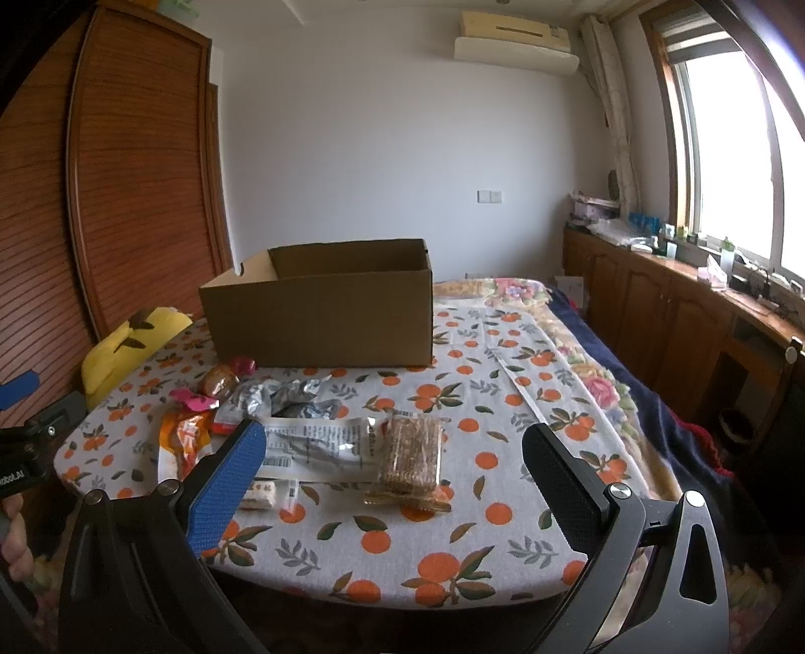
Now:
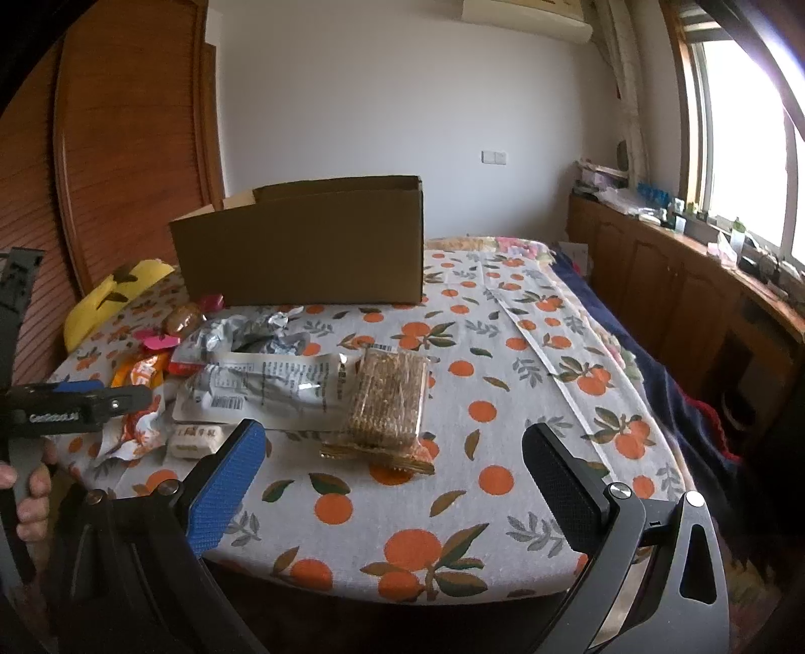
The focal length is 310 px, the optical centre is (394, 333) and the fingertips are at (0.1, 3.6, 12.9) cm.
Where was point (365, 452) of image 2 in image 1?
[398, 497]
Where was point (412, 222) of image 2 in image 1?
[424, 298]
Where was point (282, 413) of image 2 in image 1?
[325, 469]
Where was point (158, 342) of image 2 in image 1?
[200, 404]
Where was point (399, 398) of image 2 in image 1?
[422, 455]
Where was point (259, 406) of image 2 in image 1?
[305, 464]
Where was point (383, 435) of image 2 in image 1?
[412, 485]
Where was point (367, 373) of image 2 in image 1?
[395, 436]
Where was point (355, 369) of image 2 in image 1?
[382, 430]
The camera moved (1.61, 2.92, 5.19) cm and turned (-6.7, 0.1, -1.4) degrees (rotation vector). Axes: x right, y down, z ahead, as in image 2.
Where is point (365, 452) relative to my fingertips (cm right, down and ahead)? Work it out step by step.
Match in image 1: (398, 497)
Lens distortion: large, but it has little effect on this depth
Corrected for the turn = (398, 497) rotated by (6.7, -0.1, 1.4) degrees = (394, 453)
Parallax in x = 394 - 365 = 29 px
Pixels from centre = 394 - 394 = 0 px
Depth = (focal length * move right - pixels from centre * move ahead) / parallax = (310 * 1.61 - 0 * 5.19) / 29 = (499.1 - 0) / 29 = 499.1 / 29 = 17.2 cm
Right of the camera: about -1.7 cm
Down from the camera: about 7.0 cm
From the fingertips = (right, down, depth) - fingertips = (-1.7, 7.0, 17.2) - (0.1, 3.6, 12.9) = (-1.8, 3.4, 4.3) cm
Would closing now pinch that exact spot? no
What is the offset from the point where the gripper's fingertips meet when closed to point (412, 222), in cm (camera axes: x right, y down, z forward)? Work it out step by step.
Match in image 1: (424, 298)
Lens distortion: too large to triangulate
Depth by eye: about 28.8 cm
Right of the camera: about 1.8 cm
Down from the camera: about -10.8 cm
From the fingertips = (right, down, depth) - fingertips = (1.8, -10.8, 28.8) - (0.1, 3.6, 12.9) = (1.7, -14.4, 15.9) cm
Would closing now pinch that exact spot? no
